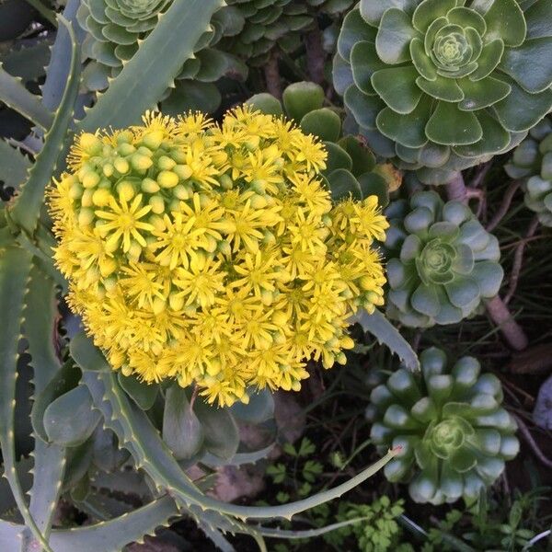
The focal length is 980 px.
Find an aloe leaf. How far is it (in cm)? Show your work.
Position in the image: (165, 461)
Opposite edges: (71, 350), (316, 505)
Size in pixels = sqrt((316 - 71)^2 + (505 - 350)^2) = 290 px
Actual size: about 12.8 cm
Depth = focal length * actual size / size in pixels = 980 * 12.8 / 290 = 43.3 cm
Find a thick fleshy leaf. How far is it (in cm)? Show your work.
Position in the image: (180, 424)
Opposite edges: (173, 384), (188, 459)
Size in pixels = sqrt((188 - 173)^2 + (459 - 384)^2) = 76 px
Actual size: about 3.6 cm
Depth = focal length * actual size / size in pixels = 980 * 3.6 / 76 = 46.4 cm
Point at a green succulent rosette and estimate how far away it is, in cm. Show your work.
Position in the image: (443, 429)
Opposite edges: (403, 368), (480, 489)
Size in pixels = sqrt((480 - 403)^2 + (489 - 368)^2) = 143 px
Actual size: about 8.4 cm
Depth = focal length * actual size / size in pixels = 980 * 8.4 / 143 = 57.6 cm
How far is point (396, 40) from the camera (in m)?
0.466
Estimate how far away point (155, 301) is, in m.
0.390
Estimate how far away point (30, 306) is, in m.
0.491
